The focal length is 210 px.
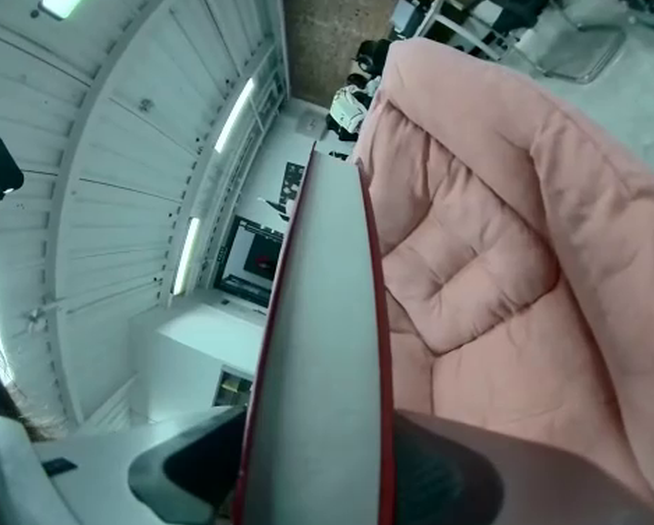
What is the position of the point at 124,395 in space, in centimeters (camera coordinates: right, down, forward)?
(-317.7, 194.1, 198.8)

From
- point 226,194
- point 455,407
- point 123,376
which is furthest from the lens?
point 226,194

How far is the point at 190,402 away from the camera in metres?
2.22

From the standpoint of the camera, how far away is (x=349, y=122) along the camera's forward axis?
2111 mm

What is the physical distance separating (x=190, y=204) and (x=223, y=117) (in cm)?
138.5

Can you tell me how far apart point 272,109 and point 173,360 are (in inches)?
192.89

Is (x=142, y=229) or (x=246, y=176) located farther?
(x=246, y=176)

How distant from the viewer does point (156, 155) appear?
6.311ft

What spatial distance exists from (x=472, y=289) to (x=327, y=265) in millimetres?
423

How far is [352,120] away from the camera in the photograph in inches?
81.49

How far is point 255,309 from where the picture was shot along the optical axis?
4317mm

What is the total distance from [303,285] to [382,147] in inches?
16.17

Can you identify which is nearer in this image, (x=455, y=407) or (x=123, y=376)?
(x=455, y=407)

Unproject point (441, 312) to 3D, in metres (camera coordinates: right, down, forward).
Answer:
(0.266, 0.106, 0.447)

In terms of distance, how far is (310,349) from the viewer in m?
0.08

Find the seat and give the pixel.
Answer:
(518, 278)

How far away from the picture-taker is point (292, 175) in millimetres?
1358

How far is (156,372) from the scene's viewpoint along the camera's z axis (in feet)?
7.08
